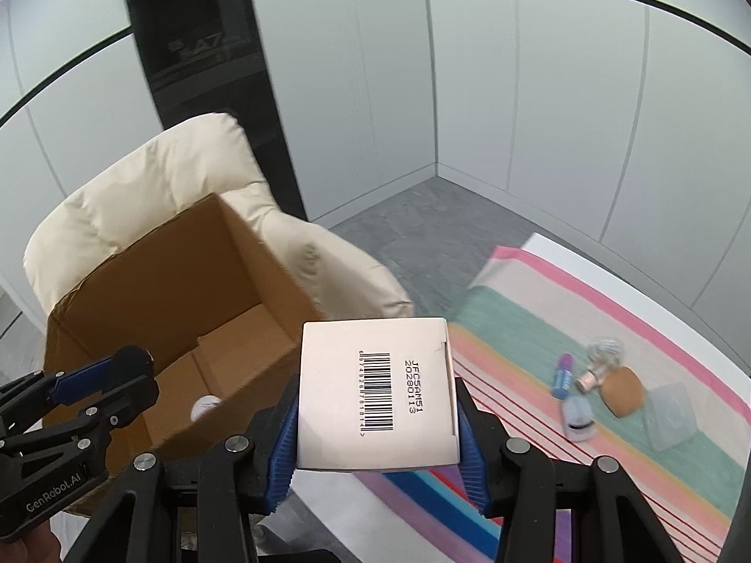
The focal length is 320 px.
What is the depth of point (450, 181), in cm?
151.0
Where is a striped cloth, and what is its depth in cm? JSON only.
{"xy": [523, 314], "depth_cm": 39.7}
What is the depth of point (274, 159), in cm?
100.9
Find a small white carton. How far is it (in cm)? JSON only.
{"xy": [376, 382], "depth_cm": 9.7}
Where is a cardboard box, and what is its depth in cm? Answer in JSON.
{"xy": [196, 293], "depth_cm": 41.7}
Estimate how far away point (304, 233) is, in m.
0.449
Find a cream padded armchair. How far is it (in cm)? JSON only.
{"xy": [203, 157], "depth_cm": 47.3}
